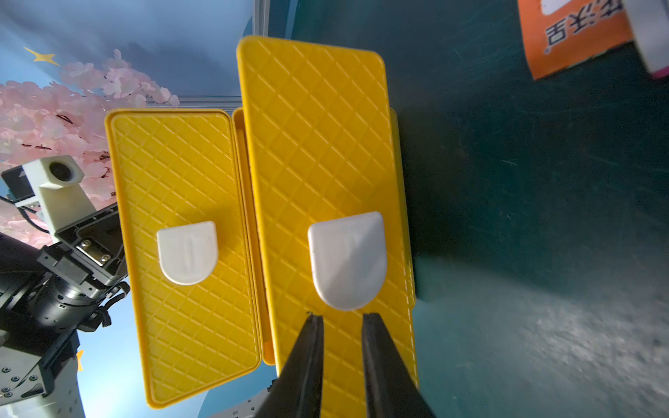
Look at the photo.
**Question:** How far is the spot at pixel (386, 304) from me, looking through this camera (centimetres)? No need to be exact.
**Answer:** 12 centimetres

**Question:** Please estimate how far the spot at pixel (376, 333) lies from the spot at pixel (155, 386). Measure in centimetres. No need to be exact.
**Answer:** 17 centimetres

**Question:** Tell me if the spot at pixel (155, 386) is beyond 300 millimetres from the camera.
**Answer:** No

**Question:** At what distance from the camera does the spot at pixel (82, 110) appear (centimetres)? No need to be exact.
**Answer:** 42 centimetres

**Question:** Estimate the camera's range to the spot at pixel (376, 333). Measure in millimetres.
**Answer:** 79 millimetres

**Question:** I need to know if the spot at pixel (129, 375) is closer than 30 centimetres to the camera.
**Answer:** No

